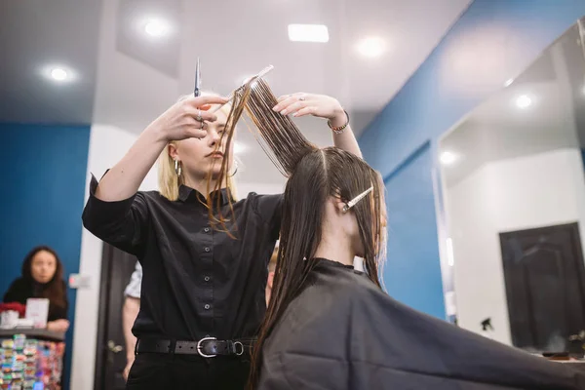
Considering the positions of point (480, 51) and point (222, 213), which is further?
point (480, 51)

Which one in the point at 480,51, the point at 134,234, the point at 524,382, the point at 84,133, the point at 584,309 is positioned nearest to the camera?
the point at 524,382

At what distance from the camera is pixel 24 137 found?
552 centimetres

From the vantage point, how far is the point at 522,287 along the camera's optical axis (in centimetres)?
282

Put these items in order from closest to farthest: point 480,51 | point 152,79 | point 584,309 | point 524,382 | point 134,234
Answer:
point 524,382, point 134,234, point 584,309, point 480,51, point 152,79

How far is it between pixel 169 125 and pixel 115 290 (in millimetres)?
4419

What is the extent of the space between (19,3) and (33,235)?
8.01ft

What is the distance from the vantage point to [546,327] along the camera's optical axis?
102 inches

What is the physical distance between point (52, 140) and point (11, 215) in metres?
0.84

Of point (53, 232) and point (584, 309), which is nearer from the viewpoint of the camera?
point (584, 309)

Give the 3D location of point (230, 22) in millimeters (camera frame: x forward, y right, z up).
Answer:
(3889, -438, 1219)

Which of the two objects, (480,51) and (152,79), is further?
(152,79)

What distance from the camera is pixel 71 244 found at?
5.29 m

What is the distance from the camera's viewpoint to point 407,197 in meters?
4.93

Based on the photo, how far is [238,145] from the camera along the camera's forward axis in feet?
6.75

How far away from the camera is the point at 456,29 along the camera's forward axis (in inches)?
155

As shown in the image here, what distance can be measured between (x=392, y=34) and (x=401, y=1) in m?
0.41

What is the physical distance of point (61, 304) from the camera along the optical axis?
4719mm

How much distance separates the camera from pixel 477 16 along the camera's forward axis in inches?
144

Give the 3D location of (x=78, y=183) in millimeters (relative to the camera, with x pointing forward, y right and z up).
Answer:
(5453, -2125, 111)

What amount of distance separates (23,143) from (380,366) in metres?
5.37

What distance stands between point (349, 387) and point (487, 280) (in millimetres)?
2394

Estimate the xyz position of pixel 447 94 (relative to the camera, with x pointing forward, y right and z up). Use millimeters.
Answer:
(4035, 1136, 742)
